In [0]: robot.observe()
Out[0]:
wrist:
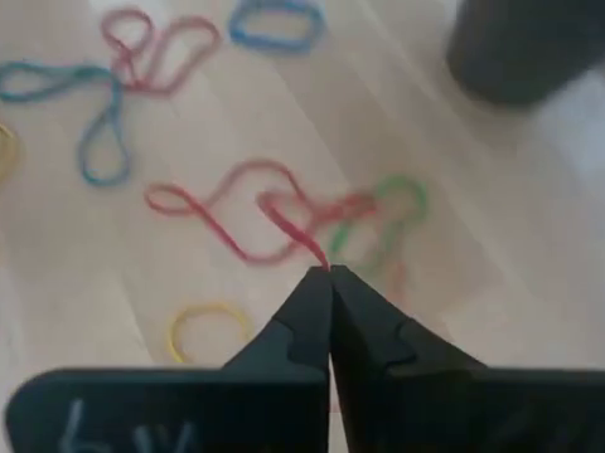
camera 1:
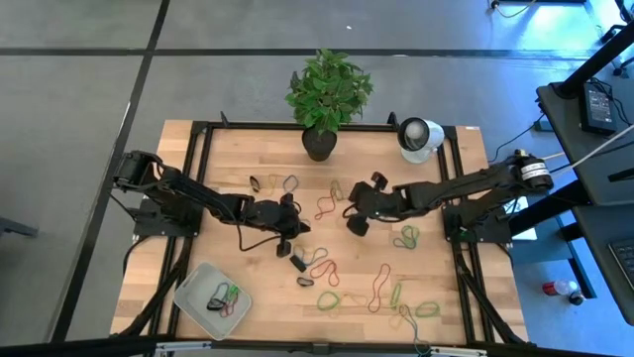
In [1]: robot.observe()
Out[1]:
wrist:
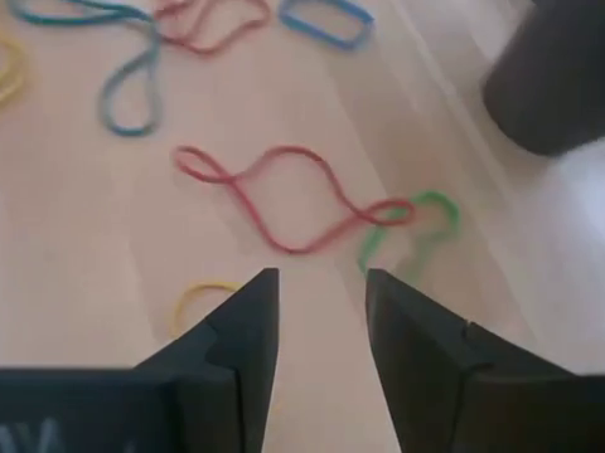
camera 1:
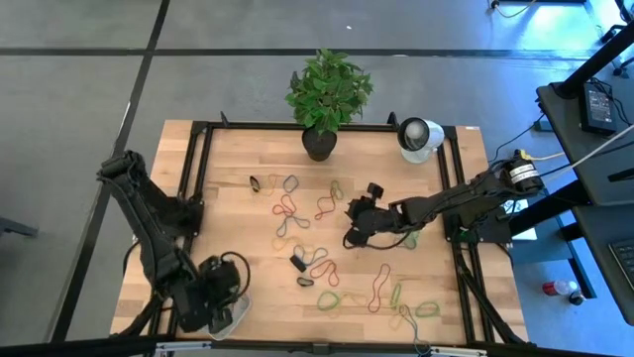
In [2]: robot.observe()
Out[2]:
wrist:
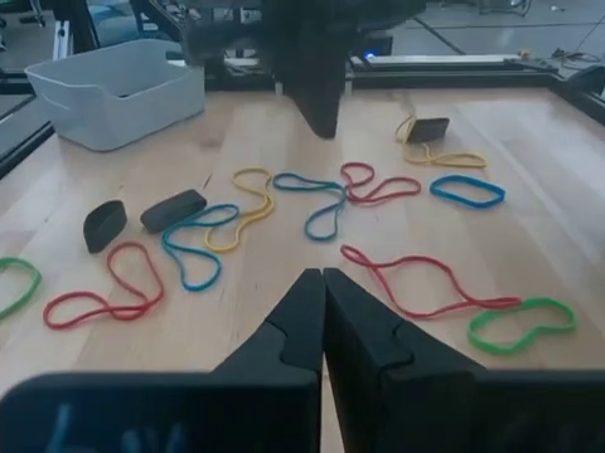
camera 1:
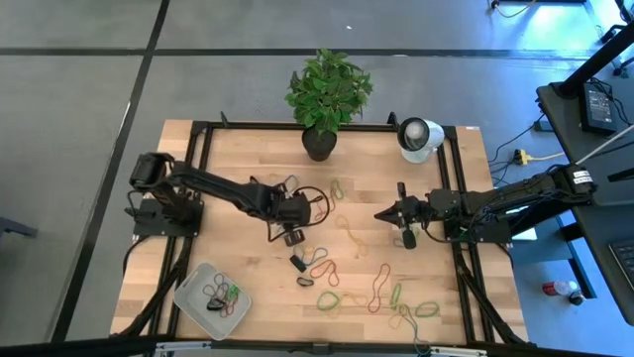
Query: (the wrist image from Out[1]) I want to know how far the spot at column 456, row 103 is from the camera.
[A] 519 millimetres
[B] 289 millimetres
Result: B
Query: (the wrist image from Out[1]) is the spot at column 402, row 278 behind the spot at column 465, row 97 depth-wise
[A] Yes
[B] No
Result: B
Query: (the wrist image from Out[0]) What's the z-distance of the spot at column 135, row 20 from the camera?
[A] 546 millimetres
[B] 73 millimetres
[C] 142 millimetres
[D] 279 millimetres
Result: D
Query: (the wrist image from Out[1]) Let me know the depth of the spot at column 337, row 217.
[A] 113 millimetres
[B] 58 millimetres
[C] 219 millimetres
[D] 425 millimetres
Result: C
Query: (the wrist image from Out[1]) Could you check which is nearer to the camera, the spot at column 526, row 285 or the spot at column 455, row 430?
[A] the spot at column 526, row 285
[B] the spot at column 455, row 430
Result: B
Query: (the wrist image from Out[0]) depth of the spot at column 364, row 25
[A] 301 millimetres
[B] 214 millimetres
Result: A
